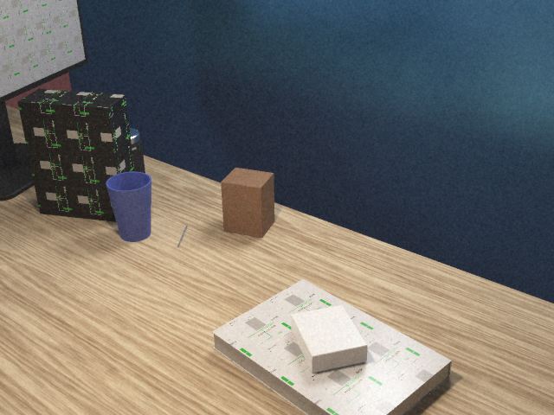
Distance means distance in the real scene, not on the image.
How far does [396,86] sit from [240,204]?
45.4cm

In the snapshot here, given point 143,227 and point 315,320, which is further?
point 143,227

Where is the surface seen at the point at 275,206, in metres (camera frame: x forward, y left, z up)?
(1.257, 0.002, 0.002)

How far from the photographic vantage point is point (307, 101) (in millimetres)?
1552

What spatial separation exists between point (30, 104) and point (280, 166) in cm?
68.0

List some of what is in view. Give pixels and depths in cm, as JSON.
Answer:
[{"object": "cup", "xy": [132, 204], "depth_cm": 111.4}, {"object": "box", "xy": [76, 150], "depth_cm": 116.3}]

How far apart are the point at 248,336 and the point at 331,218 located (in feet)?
2.56

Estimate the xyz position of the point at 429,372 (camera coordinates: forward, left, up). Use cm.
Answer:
(83.0, -18.0, -19.4)

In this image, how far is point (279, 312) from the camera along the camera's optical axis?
0.94m

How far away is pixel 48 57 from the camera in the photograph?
1.44m

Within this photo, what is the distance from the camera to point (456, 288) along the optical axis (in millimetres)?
1026

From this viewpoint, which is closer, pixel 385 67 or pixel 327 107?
pixel 385 67

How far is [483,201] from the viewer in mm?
1369

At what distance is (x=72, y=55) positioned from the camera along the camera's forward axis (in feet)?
4.93

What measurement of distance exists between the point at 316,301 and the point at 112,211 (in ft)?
1.42

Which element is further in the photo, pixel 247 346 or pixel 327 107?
pixel 327 107

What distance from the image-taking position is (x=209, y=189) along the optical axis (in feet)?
4.33

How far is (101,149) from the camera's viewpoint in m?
1.15
